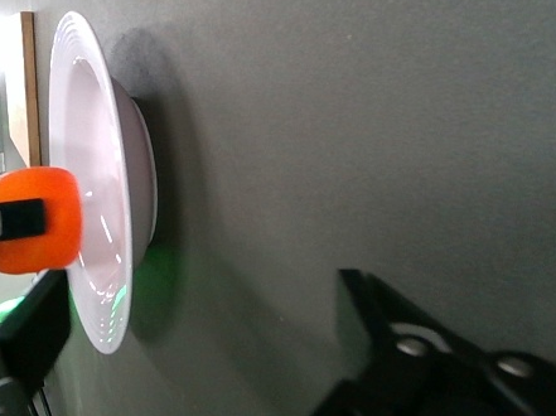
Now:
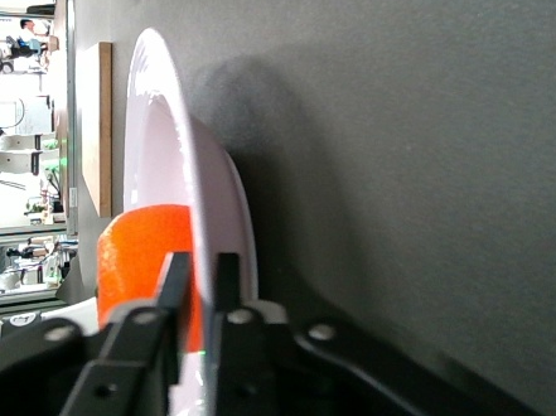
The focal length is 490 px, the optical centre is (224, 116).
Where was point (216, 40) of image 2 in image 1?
[118, 18]
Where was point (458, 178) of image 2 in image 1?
[234, 99]
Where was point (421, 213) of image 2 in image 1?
[222, 120]
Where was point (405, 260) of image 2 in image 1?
[217, 148]
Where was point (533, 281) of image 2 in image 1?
[258, 144]
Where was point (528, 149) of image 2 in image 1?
[255, 81]
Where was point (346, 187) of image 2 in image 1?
[192, 112]
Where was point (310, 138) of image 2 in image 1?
[174, 84]
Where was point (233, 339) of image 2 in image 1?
on the gripper
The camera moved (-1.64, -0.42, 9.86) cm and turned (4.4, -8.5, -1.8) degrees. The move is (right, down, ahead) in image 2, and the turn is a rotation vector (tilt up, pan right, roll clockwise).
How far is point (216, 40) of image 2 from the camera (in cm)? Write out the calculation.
Match in image 1: (118, 18)
Lens distortion: small
Corrected for the turn = (118, 18) rotated by (-4.4, 8.5, 1.8) degrees = (196, 56)
Disparity in x = 196 − 216 = -20 px
Pixels from centre = 196 − 224 = -28 px
Depth = (focal length × move right − pixels from centre × move ahead) ÷ disparity = (490 × (-1.64) − (-28) × 9.86) ÷ (-20) = (-803.6 − (-276.08)) ÷ (-20) = -527.52 ÷ (-20) = 26.4 cm
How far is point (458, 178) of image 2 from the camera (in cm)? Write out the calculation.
Match in image 1: (234, 99)
Lens distortion: small
Corrected for the turn = (234, 99) rotated by (-4.4, 8.5, 1.8) degrees = (307, 138)
Disparity in x = 307 − 458 = -151 px
Pixels from centre = 307 − 224 = 83 px
Depth = (focal length × move right − pixels from centre × move ahead) ÷ disparity = (490 × (-1.64) − 83 × 9.86) ÷ (-151) = (-803.6 − 818.38) ÷ (-151) = -1621.98 ÷ (-151) = 10.7 cm
